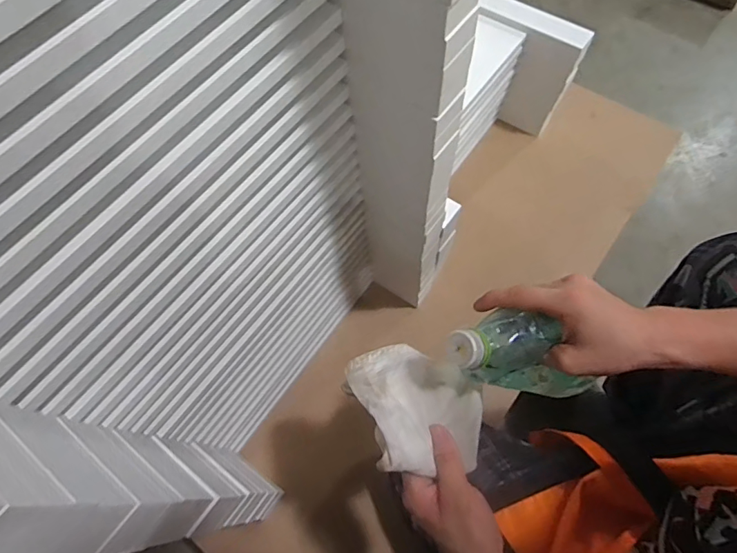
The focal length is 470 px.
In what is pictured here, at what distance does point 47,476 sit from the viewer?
0.870ft

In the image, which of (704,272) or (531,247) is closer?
(704,272)

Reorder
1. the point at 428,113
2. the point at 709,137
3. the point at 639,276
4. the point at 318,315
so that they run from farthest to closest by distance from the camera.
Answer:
the point at 709,137 → the point at 639,276 → the point at 318,315 → the point at 428,113

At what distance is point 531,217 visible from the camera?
935 millimetres

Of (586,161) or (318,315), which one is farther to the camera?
(586,161)

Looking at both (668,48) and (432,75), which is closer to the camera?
(432,75)

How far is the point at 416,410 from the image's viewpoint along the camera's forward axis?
395mm

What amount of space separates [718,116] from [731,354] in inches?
42.80

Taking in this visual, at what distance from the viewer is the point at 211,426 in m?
0.64

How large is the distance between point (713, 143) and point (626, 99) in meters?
0.23

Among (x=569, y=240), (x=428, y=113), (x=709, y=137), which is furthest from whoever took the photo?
(x=709, y=137)

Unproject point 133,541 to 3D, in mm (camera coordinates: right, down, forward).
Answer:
(-173, 195, 347)

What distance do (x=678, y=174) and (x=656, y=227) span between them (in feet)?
0.61

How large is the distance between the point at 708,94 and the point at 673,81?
0.302ft

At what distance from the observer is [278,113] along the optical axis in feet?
1.29

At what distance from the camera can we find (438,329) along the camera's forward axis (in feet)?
2.70

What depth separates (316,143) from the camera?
0.45 metres

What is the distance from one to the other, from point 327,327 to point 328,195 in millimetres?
309

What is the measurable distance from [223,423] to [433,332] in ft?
1.21

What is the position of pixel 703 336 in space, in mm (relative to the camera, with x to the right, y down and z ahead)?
(257, 46, 362)

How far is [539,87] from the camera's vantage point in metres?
0.86

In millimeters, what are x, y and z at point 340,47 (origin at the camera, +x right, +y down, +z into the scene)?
(-23, -194, 400)

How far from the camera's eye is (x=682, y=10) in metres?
1.29
